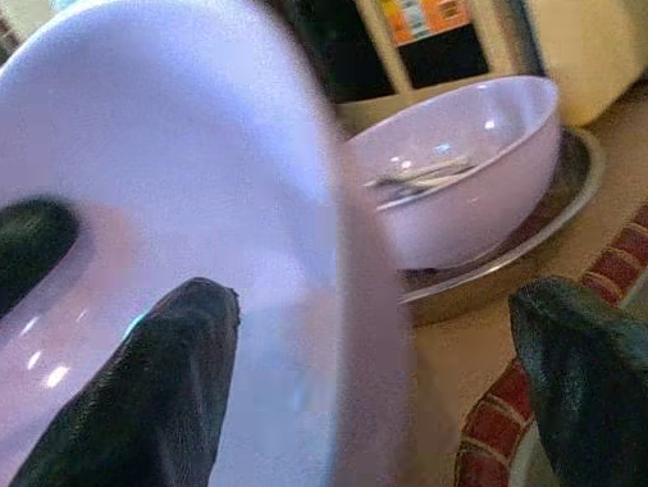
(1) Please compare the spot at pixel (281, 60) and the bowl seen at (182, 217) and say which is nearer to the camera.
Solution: The spot at pixel (281, 60).
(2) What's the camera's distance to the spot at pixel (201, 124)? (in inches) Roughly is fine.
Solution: Approximately 5 inches.
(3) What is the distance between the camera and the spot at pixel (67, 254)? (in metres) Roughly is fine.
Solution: Approximately 0.15 metres.
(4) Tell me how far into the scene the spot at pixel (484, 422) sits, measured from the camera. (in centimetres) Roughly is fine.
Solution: Approximately 19 centimetres.
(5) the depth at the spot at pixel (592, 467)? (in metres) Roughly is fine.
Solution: Approximately 0.07 metres.
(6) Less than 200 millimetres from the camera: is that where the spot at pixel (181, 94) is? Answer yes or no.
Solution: Yes.
